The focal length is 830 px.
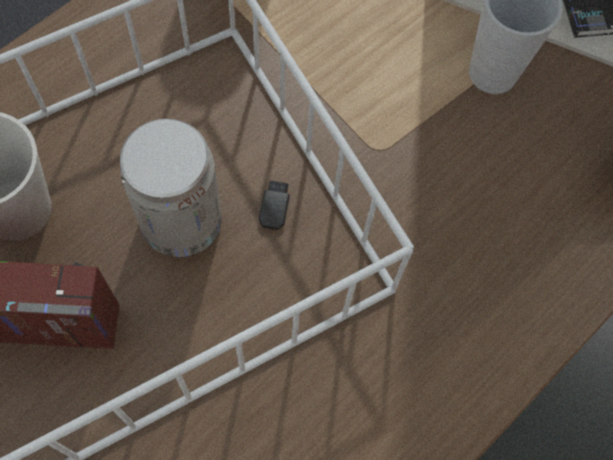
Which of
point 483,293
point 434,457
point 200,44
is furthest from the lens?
point 200,44

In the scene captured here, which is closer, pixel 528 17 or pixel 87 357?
pixel 87 357

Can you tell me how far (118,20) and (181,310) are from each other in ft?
0.989

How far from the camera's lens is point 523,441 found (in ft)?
4.713

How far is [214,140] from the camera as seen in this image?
75.7 centimetres

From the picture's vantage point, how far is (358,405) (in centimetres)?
67.0

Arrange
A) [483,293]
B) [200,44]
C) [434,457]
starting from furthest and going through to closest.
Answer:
1. [200,44]
2. [483,293]
3. [434,457]

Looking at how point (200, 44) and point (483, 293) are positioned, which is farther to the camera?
point (200, 44)

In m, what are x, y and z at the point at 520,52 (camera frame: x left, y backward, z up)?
(-0.183, -0.710, 0.152)

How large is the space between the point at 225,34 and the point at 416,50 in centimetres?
18.4

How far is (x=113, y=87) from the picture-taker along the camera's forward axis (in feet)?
2.529

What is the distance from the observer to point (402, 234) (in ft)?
2.027

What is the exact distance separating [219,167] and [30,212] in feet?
0.554

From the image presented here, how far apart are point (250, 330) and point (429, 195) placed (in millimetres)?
240

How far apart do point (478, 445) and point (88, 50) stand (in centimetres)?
50.2

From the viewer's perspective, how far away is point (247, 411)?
0.665m

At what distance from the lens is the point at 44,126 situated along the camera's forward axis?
2.481 feet

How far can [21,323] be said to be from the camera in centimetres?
61.9

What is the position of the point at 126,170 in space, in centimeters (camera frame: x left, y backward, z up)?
(13.2, -60.5, 4.3)

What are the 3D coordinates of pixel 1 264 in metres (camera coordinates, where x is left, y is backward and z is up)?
(0.223, -0.605, -0.025)

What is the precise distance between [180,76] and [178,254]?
184 mm

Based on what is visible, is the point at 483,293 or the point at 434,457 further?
the point at 483,293

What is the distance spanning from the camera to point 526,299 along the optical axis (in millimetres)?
710
